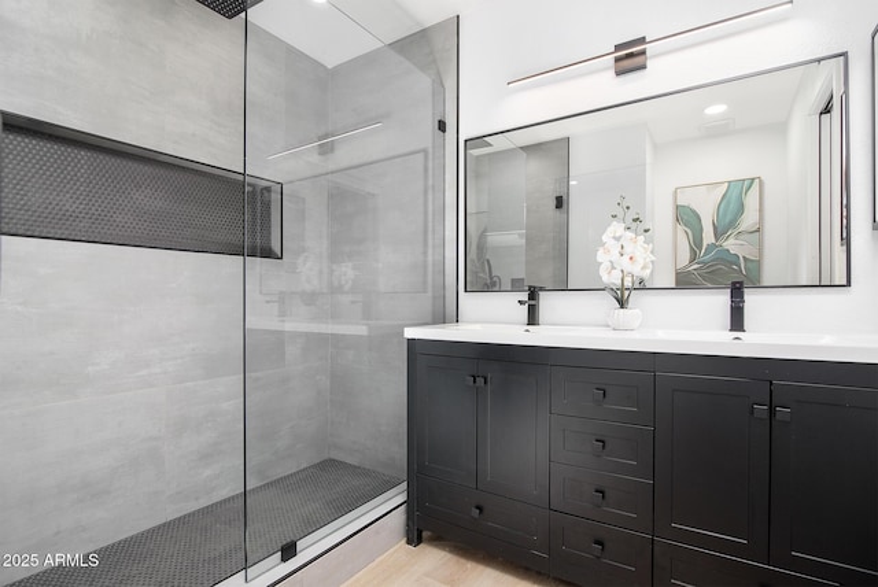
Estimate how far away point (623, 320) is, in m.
1.846
